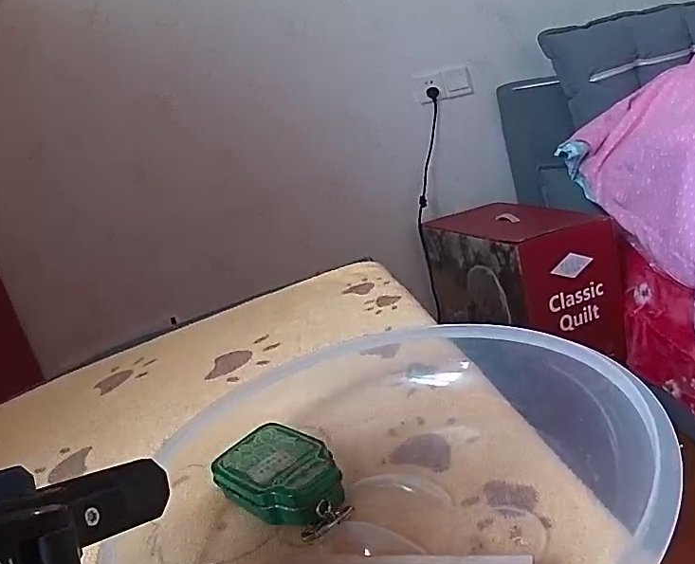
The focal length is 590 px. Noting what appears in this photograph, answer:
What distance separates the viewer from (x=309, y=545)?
22.0 centimetres

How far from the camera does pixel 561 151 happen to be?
4.833 ft

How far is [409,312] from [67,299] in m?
1.47

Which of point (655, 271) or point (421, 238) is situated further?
point (421, 238)

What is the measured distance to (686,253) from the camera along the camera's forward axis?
1.07 meters

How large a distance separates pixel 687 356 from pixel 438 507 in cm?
112.7

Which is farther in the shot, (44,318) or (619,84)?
(44,318)

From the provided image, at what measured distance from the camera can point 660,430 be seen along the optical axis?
0.575 feet

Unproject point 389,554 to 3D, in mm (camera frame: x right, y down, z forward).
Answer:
(14, 100, 200)

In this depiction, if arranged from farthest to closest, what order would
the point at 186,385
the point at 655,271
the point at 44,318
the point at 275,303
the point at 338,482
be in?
the point at 44,318, the point at 655,271, the point at 275,303, the point at 186,385, the point at 338,482

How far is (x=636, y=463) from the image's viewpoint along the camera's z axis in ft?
0.59

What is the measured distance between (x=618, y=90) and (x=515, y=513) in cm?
160.6

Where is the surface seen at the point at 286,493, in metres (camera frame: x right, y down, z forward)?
(-0.026, 0.085, 0.227)

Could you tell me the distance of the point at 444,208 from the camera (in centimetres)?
175.4

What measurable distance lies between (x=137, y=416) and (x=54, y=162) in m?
1.41

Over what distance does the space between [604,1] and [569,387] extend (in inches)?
76.20

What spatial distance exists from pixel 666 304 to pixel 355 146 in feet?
3.13

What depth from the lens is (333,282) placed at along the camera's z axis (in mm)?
564

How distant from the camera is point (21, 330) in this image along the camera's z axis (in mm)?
1559

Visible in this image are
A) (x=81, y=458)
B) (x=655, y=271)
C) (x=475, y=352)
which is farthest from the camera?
(x=655, y=271)

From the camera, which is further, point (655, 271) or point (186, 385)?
point (655, 271)

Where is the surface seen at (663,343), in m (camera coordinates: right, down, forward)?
(0.707, 0.110, 1.184)

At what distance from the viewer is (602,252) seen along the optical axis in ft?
4.23
